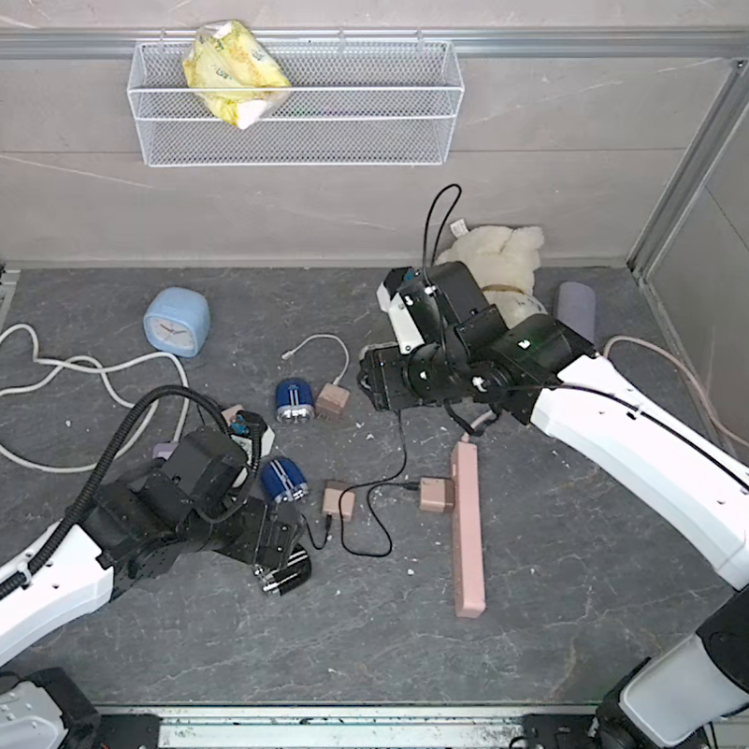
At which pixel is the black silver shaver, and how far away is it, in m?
(298, 567), 0.858 m
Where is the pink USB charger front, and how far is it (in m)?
(332, 398), 1.025 m
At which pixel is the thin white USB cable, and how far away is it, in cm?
(289, 353), 109.2 cm
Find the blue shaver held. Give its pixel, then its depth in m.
(295, 400), 1.013 m
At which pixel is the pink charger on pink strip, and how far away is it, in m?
(437, 495), 0.927 m
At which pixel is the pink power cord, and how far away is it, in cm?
(617, 338), 109.6 cm
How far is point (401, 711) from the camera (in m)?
0.787
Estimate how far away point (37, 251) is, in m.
1.254
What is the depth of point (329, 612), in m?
0.851
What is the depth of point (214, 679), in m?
0.802
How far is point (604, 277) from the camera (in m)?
1.251
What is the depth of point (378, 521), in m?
0.930
